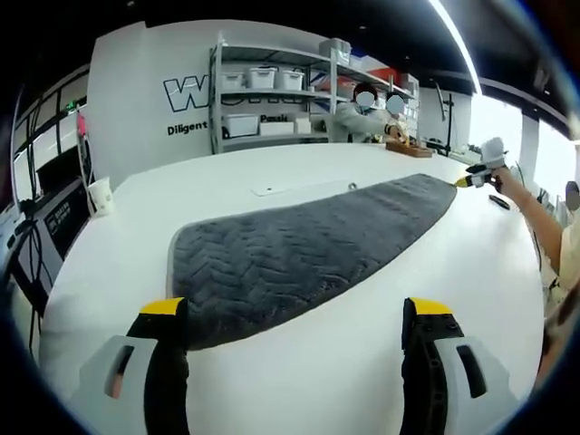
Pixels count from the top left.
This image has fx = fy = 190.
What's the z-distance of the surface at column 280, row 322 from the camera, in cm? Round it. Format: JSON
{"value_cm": 14}
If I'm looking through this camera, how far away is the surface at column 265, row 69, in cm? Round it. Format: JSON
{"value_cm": 159}
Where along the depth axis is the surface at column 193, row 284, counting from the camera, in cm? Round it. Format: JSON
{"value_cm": 16}
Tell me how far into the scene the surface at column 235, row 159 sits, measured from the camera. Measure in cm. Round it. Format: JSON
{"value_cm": 71}
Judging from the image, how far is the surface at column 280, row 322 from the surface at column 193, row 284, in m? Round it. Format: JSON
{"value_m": 0.09}
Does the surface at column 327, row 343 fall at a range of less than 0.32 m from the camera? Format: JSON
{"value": true}
